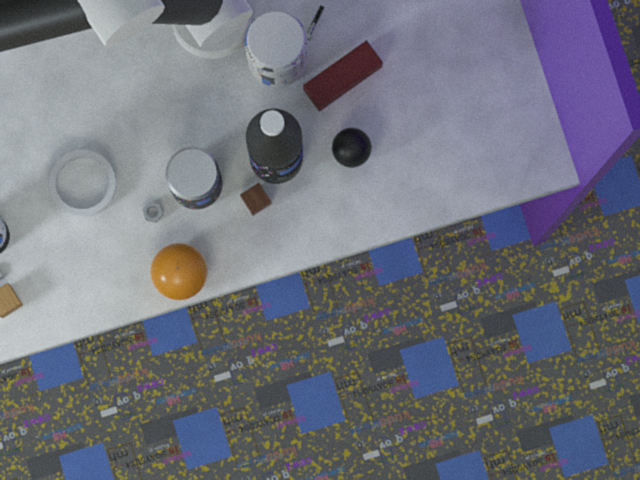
how far away is the block located at (342, 75) from the camera in this shot
=> Somewhere near 3.13 m.
how far away is the jar located at (276, 48) from the camera in this shot
=> Somewhere near 3.04 m.
how far away is the cube located at (255, 199) from the camera in this shot
=> Somewhere near 3.12 m.
how far away is pixel (267, 49) from the camera in this shot
=> Somewhere near 3.03 m.
how far away is pixel (367, 155) from the camera in this shot
=> Somewhere near 3.12 m.
